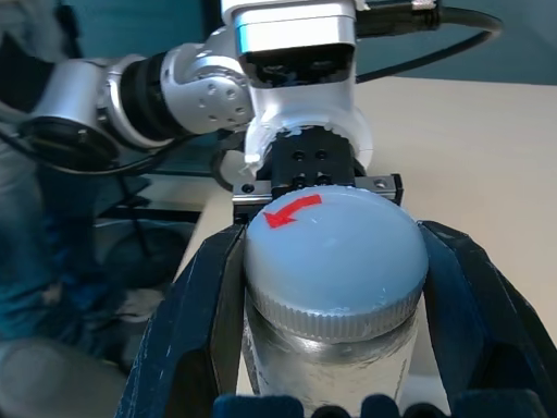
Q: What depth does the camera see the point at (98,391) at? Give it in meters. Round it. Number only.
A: 0.49
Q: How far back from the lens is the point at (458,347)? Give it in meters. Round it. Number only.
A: 0.09
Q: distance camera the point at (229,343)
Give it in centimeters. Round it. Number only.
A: 10
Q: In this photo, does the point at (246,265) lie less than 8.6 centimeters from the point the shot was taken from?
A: no
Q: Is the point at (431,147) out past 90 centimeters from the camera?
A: no
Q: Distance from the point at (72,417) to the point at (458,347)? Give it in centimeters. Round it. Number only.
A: 48
